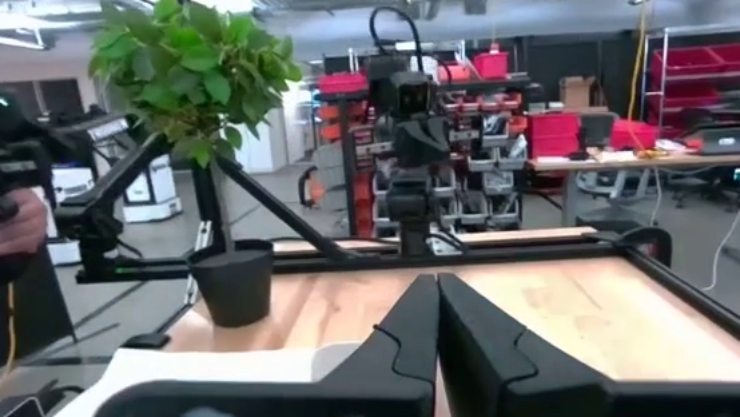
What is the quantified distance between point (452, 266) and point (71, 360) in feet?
8.061

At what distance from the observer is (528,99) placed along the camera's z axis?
2.650 meters

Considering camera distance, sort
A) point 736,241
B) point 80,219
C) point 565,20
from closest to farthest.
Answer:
1. point 80,219
2. point 736,241
3. point 565,20

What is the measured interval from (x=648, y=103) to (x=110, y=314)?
5202mm

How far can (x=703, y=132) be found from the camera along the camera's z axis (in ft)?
8.211

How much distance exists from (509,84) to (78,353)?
2.870 m

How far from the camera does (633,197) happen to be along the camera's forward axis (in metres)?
3.575

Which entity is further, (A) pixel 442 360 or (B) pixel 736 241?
(B) pixel 736 241

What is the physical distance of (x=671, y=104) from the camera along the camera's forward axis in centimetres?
424.4

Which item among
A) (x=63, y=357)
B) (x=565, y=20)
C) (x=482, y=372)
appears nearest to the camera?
(x=482, y=372)

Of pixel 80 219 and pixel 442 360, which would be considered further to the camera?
pixel 80 219

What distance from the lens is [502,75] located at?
2554mm

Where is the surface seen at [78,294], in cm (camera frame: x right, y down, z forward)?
(-215.5, 63.9, 325.5)

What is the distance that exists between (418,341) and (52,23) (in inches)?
234.09

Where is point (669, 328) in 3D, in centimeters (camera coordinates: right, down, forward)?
(38.7, 15.4, 52.7)

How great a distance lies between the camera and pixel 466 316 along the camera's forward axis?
77 mm

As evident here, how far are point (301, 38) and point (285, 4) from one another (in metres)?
0.397

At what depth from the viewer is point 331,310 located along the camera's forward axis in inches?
25.89

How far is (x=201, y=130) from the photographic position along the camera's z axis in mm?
561

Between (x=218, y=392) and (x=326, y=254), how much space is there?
0.799m

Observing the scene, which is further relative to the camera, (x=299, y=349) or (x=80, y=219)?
(x=80, y=219)

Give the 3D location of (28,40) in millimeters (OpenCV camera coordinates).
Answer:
(-3568, -1755, 4691)

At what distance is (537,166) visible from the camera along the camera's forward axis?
2482mm
